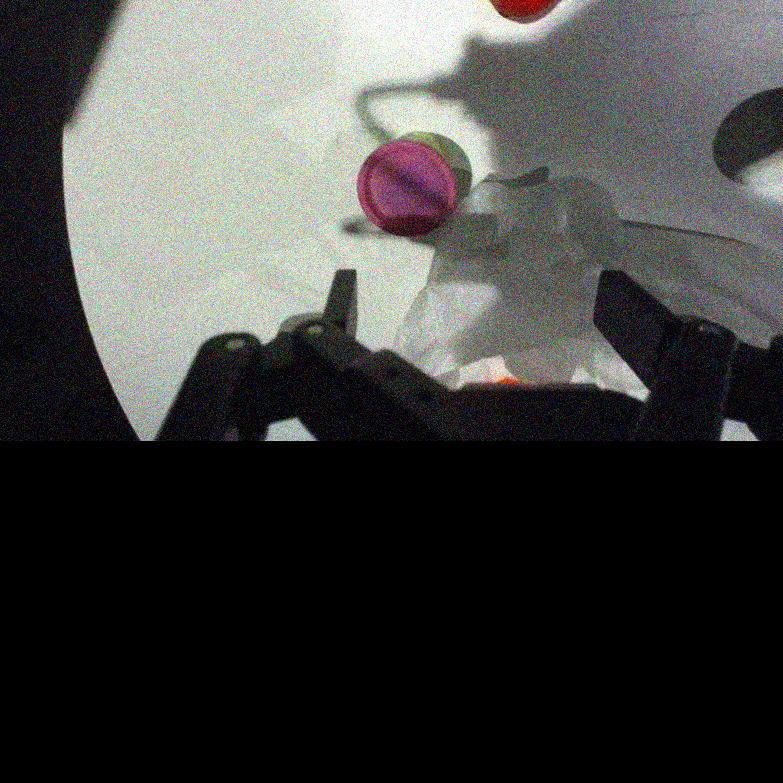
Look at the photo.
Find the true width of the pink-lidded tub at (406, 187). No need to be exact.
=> 51 mm
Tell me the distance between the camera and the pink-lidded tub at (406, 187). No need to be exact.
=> 228 mm
